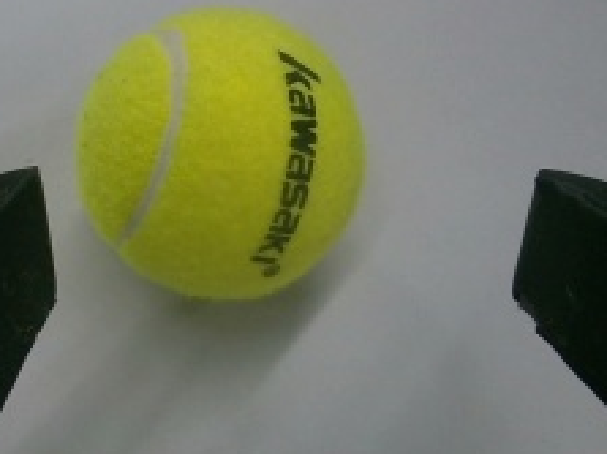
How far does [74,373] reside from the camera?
0.138m

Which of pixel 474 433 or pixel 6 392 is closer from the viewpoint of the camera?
pixel 6 392

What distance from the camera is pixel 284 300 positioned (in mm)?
160

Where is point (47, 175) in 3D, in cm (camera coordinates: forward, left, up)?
(16.2, 7.3, 1.5)

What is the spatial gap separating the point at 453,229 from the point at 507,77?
0.074 m

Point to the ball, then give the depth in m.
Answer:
(224,150), 0.108 m

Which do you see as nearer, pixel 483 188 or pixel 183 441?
pixel 183 441

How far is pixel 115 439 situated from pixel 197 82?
0.084 metres

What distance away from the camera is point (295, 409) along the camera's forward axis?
146 mm

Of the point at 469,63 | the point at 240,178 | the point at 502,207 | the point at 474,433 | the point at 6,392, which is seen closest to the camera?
the point at 6,392

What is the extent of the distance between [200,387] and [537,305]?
0.267 feet

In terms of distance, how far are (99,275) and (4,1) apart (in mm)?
105

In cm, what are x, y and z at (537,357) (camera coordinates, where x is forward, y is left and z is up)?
(17.2, -6.6, -3.7)

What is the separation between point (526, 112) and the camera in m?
0.220

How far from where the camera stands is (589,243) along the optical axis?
3.54 inches

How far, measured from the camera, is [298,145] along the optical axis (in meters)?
0.113

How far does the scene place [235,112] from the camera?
0.109m

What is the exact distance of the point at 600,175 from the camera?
0.701 ft
